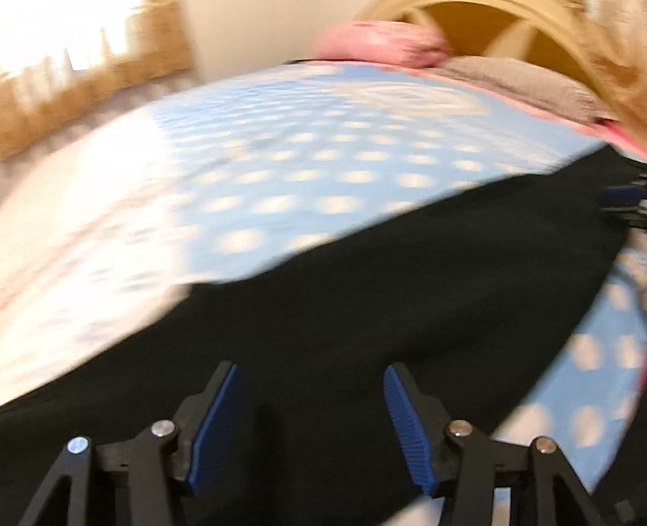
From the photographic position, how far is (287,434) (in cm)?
12.6

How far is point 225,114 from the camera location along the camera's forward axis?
593 millimetres

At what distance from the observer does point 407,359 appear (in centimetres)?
15.4

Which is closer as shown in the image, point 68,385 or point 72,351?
point 68,385

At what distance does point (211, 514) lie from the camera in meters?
0.096

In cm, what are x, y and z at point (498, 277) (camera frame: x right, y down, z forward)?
(12.3, 0.8, 19.1)

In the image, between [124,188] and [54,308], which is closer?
[54,308]

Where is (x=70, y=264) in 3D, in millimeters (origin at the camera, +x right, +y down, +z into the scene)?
(-268, -6, 246)

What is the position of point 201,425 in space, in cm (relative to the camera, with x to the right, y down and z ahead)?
(-3.3, 4.4, 7.0)

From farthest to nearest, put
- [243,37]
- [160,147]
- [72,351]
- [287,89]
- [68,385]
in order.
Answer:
1. [243,37]
2. [287,89]
3. [160,147]
4. [72,351]
5. [68,385]

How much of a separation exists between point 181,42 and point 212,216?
2.054 metres

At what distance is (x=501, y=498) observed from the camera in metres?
0.103

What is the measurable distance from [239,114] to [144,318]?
51.5 cm

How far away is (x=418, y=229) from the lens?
0.228m

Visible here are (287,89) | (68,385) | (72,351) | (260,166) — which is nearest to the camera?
(68,385)

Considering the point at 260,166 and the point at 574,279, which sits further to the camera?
the point at 260,166

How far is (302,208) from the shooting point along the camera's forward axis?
276 millimetres

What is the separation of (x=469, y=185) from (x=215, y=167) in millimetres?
304

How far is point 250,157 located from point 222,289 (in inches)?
9.59

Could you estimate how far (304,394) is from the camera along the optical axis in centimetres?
14.2

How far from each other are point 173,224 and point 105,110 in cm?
205.7

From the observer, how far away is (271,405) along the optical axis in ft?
0.452

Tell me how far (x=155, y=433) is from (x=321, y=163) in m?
0.327
